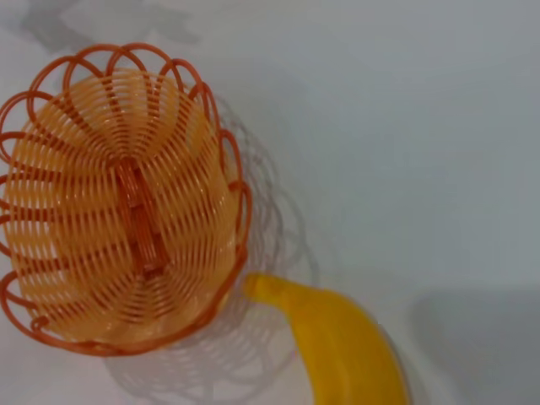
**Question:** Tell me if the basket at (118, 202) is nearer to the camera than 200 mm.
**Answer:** No

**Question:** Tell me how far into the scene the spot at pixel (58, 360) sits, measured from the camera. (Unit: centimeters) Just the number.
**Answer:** 25.3

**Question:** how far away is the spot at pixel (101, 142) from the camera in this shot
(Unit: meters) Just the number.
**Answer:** 0.308

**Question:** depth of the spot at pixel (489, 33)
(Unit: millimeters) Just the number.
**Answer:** 309

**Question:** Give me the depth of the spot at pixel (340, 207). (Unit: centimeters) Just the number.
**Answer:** 26.8

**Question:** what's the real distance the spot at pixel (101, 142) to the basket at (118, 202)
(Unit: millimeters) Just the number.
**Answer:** 46

